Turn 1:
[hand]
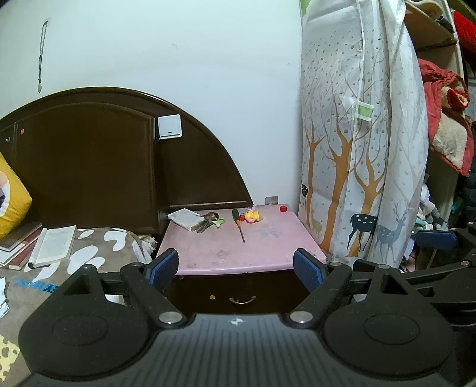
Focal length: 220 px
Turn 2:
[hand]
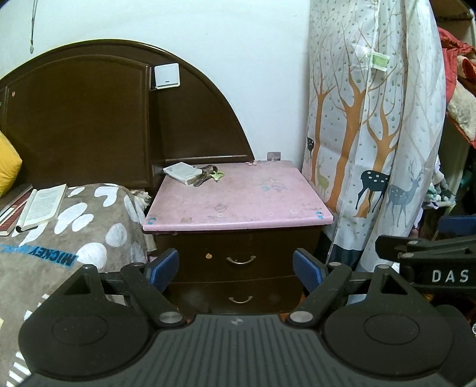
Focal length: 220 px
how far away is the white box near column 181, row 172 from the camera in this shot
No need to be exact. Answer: Looks like 73 centimetres.
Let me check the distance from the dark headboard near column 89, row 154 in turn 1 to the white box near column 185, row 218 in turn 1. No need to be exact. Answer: approx 42 centimetres
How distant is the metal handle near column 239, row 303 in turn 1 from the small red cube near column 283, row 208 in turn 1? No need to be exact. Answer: Close to 41 centimetres.
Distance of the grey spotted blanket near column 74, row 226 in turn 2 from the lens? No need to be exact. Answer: That's 44 centimetres.
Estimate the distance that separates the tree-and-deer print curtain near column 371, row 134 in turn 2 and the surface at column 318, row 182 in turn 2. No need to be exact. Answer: Approximately 23 centimetres.
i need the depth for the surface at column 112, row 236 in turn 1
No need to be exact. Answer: It's 63 centimetres away.
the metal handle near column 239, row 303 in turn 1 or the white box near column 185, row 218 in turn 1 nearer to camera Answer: It's the metal handle.
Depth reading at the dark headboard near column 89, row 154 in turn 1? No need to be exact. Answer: Maybe 64 centimetres.
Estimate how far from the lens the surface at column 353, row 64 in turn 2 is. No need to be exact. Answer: About 37 centimetres.
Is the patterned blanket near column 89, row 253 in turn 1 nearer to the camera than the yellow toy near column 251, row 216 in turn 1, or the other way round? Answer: The patterned blanket is nearer.
